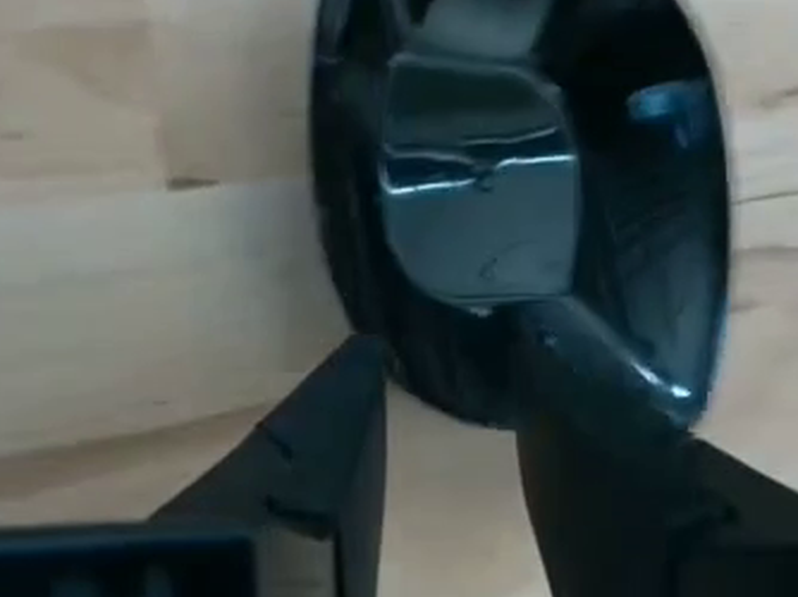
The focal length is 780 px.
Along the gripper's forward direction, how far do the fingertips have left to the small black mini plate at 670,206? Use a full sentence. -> The gripper's remaining advance to be level with the small black mini plate at 670,206 is 3.3 centimeters.
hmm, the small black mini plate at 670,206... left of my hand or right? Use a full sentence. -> From the hand's current position, the small black mini plate at 670,206 is to the right.
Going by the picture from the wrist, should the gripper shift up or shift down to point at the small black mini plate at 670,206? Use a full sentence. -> In the gripper's camera frame, the direction toward the small black mini plate at 670,206 is up.
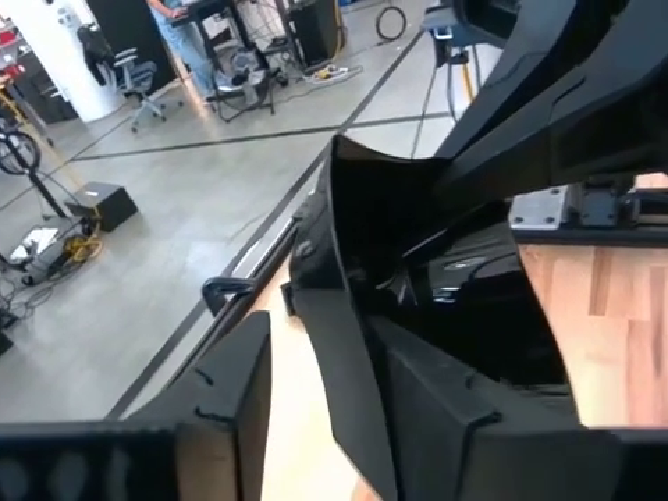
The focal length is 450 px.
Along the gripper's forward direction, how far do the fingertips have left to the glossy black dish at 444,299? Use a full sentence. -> The gripper's remaining advance to be level with the glossy black dish at 444,299 is 3.4 centimeters.
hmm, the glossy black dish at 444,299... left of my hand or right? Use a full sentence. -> From the hand's current position, the glossy black dish at 444,299 is to the right.
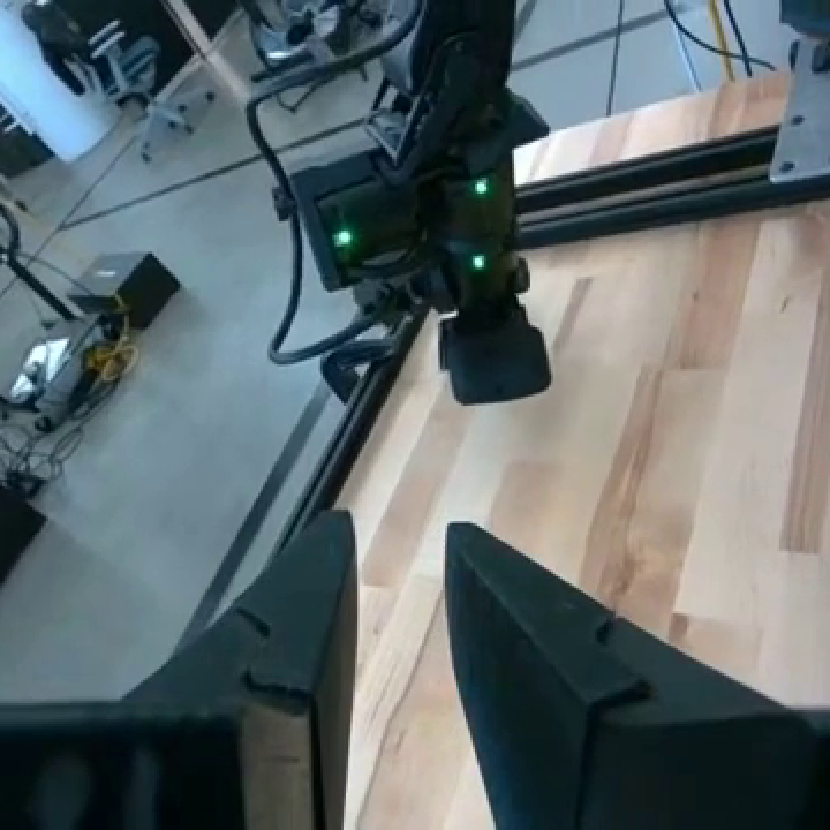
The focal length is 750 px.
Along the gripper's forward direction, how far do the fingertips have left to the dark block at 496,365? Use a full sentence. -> The gripper's remaining advance to be level with the dark block at 496,365 is 36.2 centimeters.
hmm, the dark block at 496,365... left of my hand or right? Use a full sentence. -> From the hand's current position, the dark block at 496,365 is to the right.
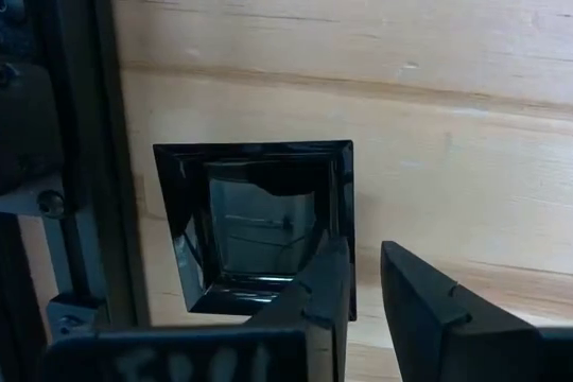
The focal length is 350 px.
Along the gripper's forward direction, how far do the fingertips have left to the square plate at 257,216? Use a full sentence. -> The gripper's remaining advance to be level with the square plate at 257,216 is 1.3 centimeters.
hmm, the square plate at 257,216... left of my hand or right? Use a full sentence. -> From the hand's current position, the square plate at 257,216 is to the left.
